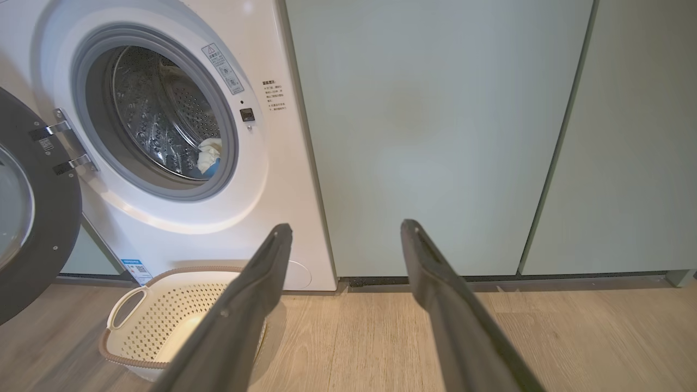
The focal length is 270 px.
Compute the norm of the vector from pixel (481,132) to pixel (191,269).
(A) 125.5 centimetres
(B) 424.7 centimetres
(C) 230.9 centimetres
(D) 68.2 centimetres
(D) 68.2 centimetres
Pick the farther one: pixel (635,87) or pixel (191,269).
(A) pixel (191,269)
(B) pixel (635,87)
(A) pixel (191,269)
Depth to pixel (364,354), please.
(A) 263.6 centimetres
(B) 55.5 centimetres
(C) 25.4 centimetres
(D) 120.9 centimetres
(B) 55.5 centimetres
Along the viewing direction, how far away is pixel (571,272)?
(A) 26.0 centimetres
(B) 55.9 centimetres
(B) 55.9 centimetres
